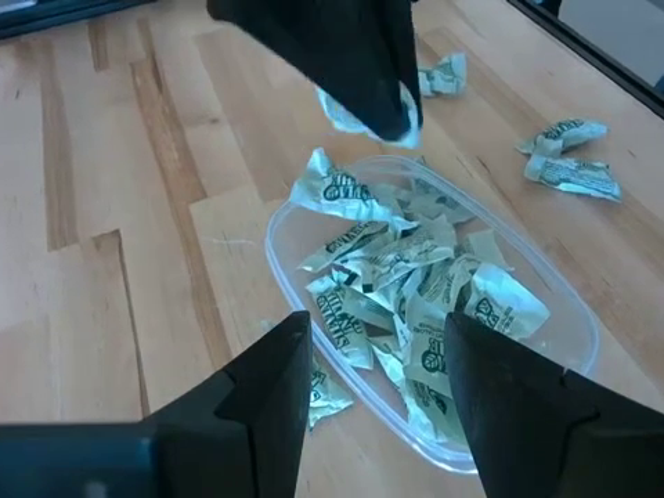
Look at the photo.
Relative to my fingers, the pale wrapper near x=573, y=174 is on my right.
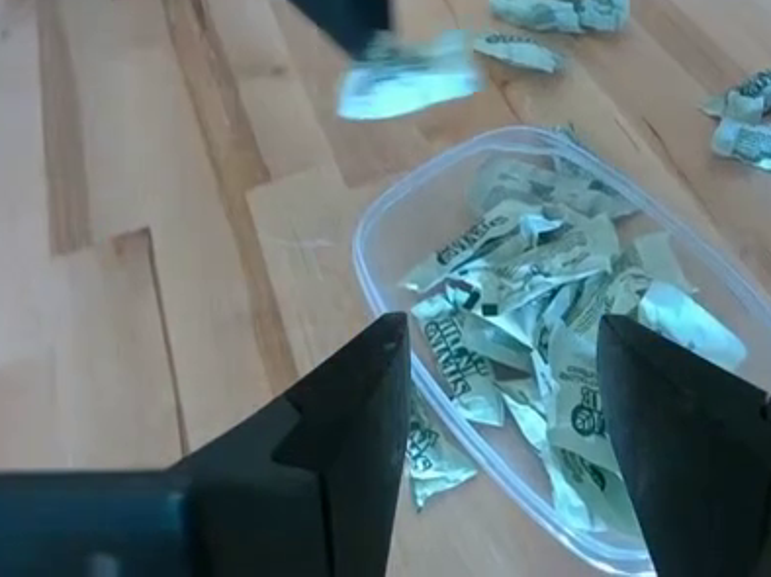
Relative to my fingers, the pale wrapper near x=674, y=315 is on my right.
